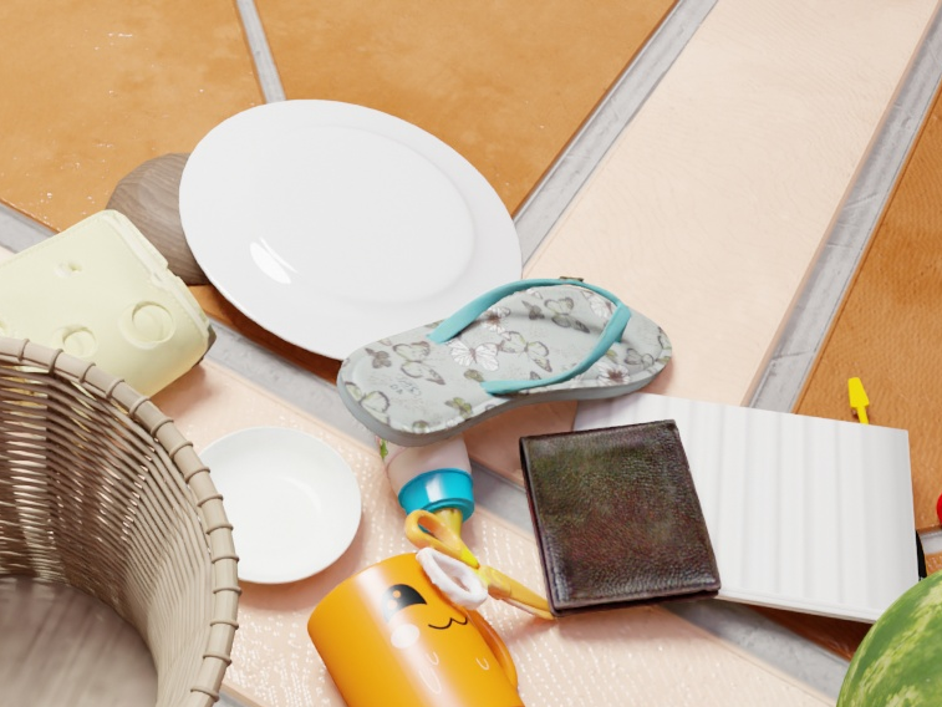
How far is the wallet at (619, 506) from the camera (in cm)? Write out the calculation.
Endpoints: (533, 530), (702, 509)
Real span ~ 10.0 cm
Apparent span = sqrt((702 - 533)**2 + (530 - 509)**2) = 170 px
Focal length ~ 1140 px
Distance = focal length * real span / apparent span = 1140 * 10.0 / 170 = 67.1 cm
